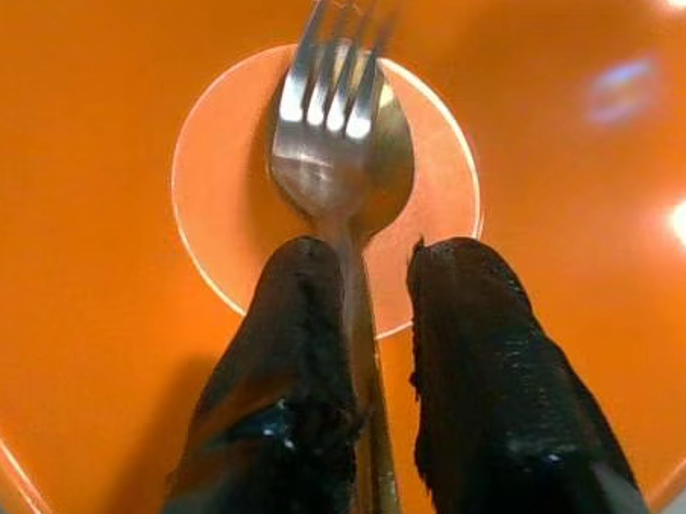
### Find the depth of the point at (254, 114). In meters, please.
0.156 m

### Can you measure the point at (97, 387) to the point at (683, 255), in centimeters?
14.8 cm

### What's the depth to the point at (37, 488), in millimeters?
83 mm

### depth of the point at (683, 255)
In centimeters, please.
16.6 cm

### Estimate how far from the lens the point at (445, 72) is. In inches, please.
7.1 in

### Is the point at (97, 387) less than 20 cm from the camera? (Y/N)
Y

